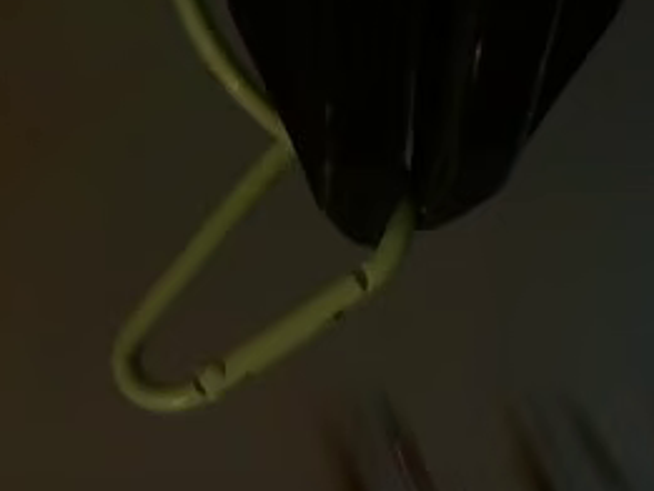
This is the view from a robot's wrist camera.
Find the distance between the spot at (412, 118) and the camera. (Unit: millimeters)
86 millimeters
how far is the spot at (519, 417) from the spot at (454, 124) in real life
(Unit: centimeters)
11.0 centimeters
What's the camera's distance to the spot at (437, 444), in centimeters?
17.1 centimeters
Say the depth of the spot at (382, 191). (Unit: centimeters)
9.2 centimeters
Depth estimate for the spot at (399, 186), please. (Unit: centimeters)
9.2 centimeters
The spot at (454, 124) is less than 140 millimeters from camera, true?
Yes
